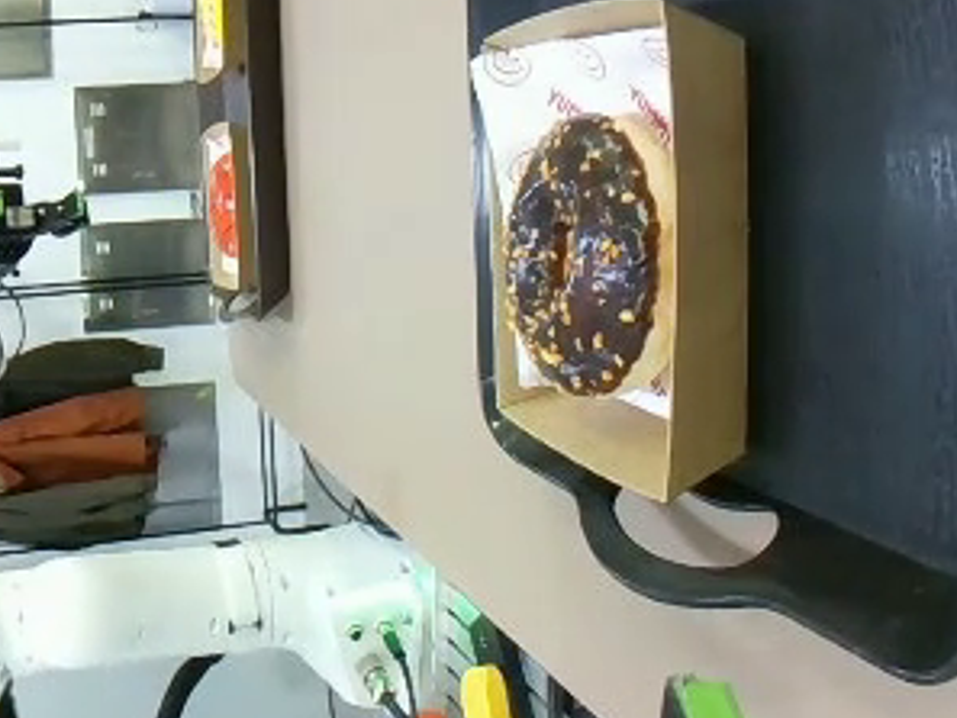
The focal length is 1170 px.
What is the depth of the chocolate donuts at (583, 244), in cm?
38.4
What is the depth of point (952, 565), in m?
0.256
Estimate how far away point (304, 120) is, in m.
0.872
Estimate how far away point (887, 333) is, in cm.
27.4
